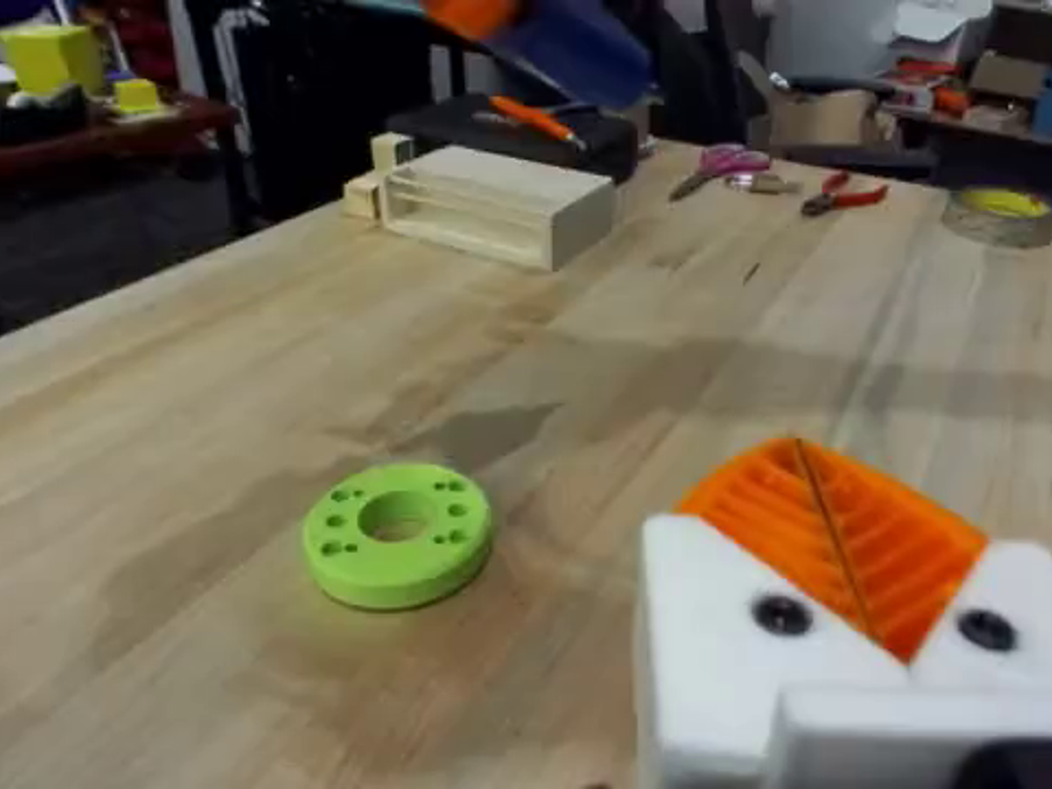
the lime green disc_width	8.7 centimetres.
